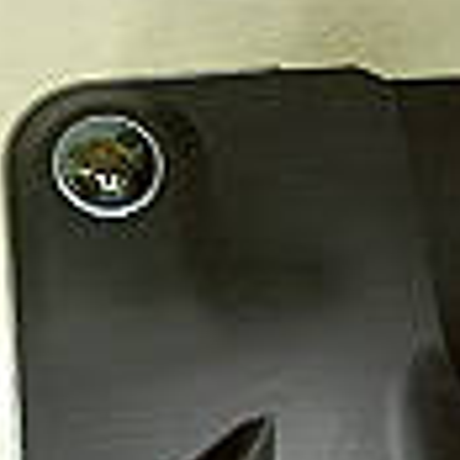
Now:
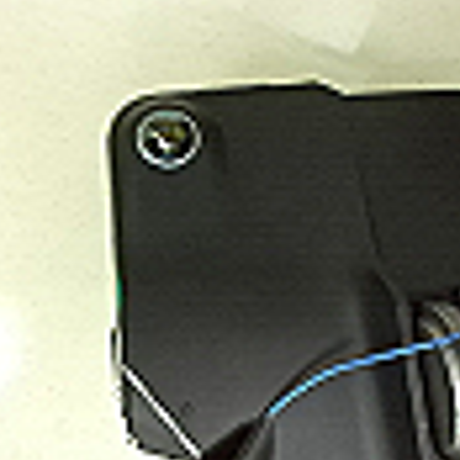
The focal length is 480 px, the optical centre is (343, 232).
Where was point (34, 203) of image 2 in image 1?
out of view
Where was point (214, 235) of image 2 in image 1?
[188, 330]
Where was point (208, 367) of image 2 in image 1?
out of view
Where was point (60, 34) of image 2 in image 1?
out of view
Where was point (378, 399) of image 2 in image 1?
out of view
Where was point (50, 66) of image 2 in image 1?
out of view
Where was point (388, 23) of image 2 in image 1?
out of view
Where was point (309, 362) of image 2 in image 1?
out of view
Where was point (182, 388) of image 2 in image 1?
out of view
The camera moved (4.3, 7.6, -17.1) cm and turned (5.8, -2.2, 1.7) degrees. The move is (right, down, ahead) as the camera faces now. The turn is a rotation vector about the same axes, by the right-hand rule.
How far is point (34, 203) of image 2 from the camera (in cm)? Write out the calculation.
Same point in image 1: out of view, so can't triangulate
Estimated depth ≈ 65.9 cm
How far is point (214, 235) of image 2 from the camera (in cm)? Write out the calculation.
Same point in image 1: (188, 330)
Lens distortion: small
Without the rotation = (188, 330) rotated by (-5.8, 2.2, -1.7) degrees = (208, 385)
Parallax in y = 385 - 235 = 150 px
Pixels from centre = 385 - 232 = 153 px
Depth = (focal length · move down - pixels from centre · move ahead) / parallax = (480 · 7.6 - 153 · (-17.1)) / 150 = (3648 - (-2616.3)) / 150 = 6264.3 / 150 = 41.8 cm
